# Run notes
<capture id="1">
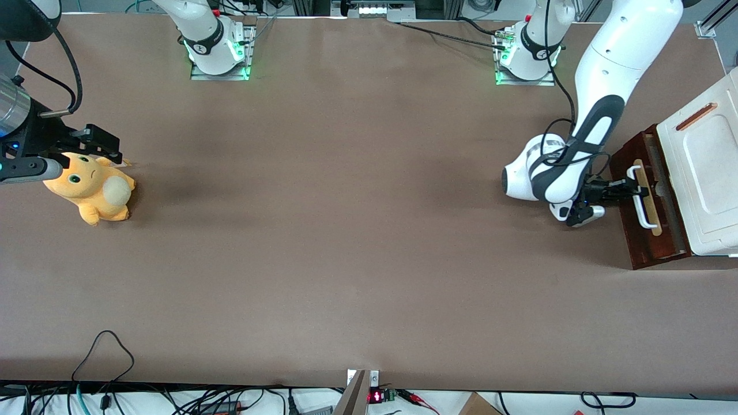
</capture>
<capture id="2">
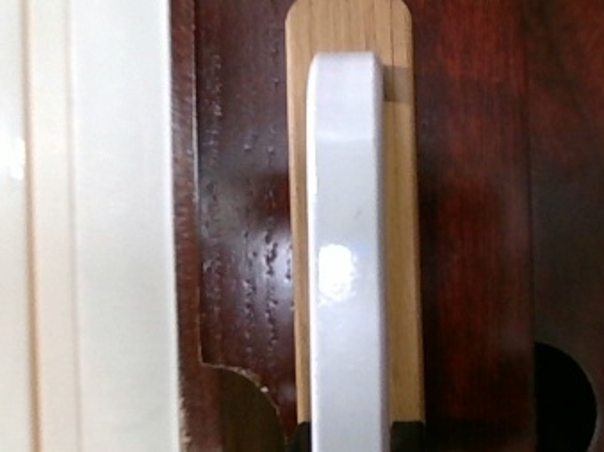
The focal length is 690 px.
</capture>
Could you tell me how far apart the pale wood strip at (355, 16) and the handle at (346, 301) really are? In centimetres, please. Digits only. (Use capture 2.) 6.7
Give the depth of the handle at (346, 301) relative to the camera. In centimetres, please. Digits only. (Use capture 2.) 13.6
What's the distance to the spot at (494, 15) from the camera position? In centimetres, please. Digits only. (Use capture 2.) 15.7
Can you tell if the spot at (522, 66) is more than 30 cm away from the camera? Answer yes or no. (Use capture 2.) No.
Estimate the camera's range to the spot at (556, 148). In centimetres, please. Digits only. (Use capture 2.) 17.9
